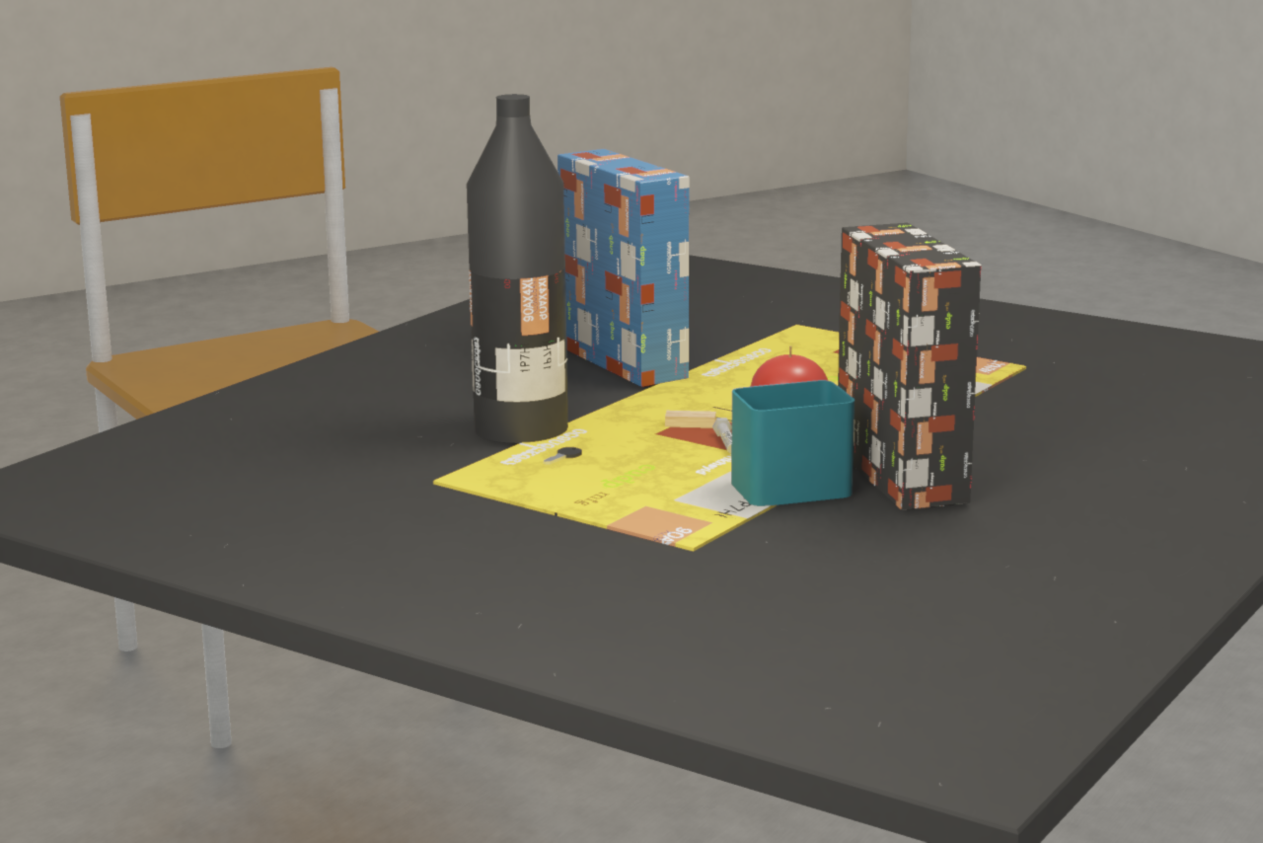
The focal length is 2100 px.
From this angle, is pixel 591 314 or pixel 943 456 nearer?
pixel 943 456

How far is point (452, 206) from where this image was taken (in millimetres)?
5754

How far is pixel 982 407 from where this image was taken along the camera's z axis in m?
2.027

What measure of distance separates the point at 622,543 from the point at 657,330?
1.391ft

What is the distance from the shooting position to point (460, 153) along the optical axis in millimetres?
5724

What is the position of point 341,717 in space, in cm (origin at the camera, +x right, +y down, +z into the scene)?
(-41.2, 42.0, 298.5)

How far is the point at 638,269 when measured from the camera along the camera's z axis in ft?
6.728

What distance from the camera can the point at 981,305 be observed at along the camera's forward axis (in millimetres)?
2378

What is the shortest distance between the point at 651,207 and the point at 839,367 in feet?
0.923

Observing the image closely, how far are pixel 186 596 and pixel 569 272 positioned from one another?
68.6 cm

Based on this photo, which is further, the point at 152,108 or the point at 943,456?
the point at 152,108

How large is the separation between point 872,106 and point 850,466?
480.3cm

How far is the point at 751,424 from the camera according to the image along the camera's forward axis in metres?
1.750

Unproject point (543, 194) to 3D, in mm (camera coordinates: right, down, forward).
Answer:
(-78, -201, 1863)

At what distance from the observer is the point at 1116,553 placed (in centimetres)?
167.0

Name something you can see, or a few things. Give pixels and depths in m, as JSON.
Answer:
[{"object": "block", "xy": [690, 419], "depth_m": 1.964}, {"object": "key", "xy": [564, 454], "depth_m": 1.886}]

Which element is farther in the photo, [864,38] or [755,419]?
[864,38]

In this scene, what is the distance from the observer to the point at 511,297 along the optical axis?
1.884m
